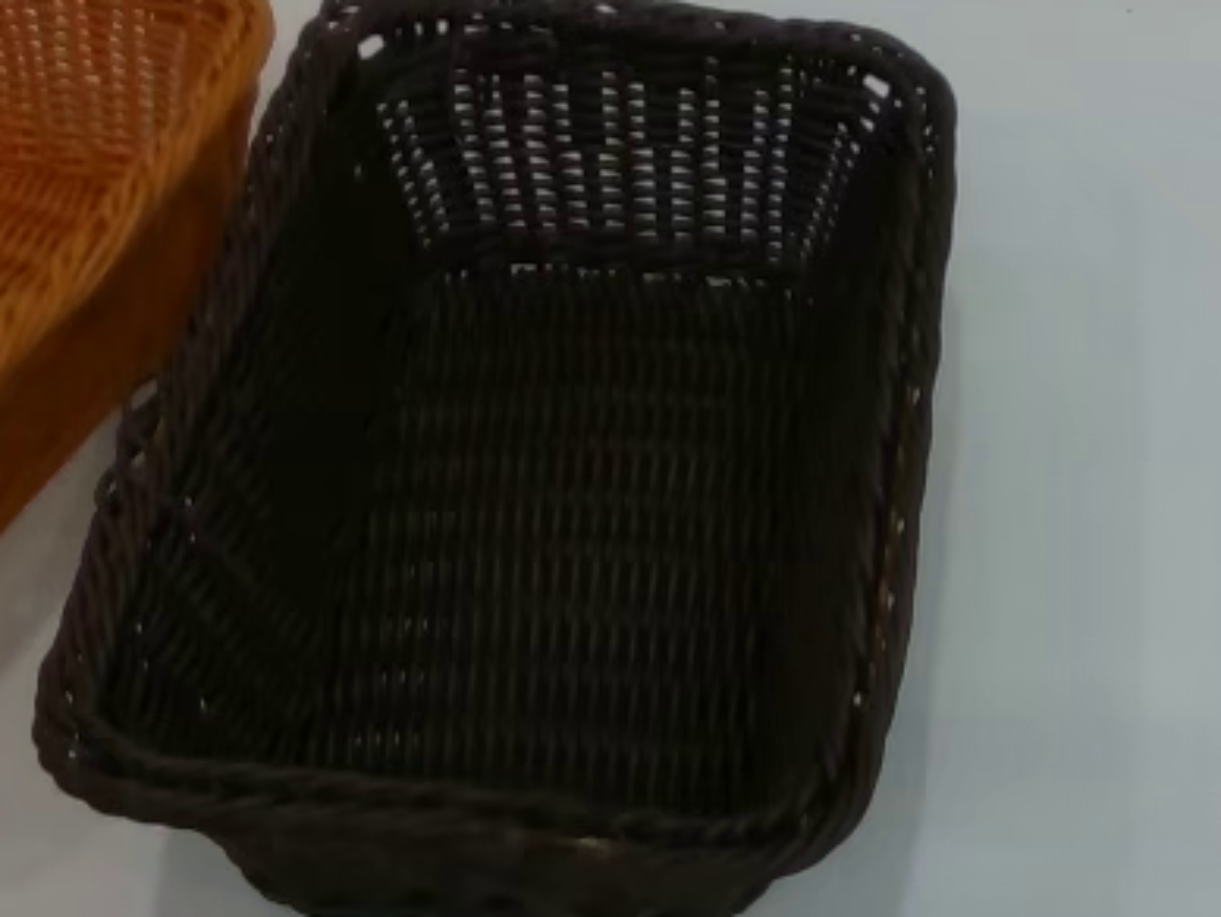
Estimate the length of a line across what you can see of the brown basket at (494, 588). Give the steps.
Real size ≈ 19.7 cm
Edges: (148, 406), (915, 519)
Size in the image = sqrt((915 - 148)^2 + (519 - 406)^2) = 775 px
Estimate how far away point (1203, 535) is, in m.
0.59
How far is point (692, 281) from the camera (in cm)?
63.6
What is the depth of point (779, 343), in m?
0.62
